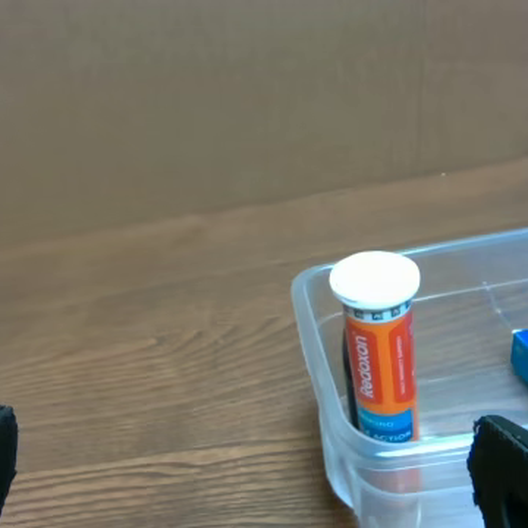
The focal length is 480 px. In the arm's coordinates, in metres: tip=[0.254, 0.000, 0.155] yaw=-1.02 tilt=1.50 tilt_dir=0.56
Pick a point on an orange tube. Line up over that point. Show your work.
Orange tube: at (379, 352)
Spot straight below the gripper: below the picture
Gap right in the picture: about 0.046 m
Gap up in the picture: about 0.079 m
Picture right, in the arm's axes = (cos(yaw), sin(yaw)) = (cos(-1.02), sin(-1.02)) = (0.523, -0.852)
Picture up, in the arm's axes = (-sin(yaw), cos(yaw)) = (0.852, 0.523)
Move = gap right * picture right + gap up * picture up = 0.046 * (0.523, -0.852) + 0.079 * (0.852, 0.523) = (0.091, 0.002) m
Goal = tip + move = (0.254, 0.000) + (0.091, 0.002) = (0.345, 0.002) m
Length of the move = sqrt(0.091^2 + 0.002^2) = 0.091 m
Already lined up (within 0.02 m)? 0.091 >= 0.02, so no
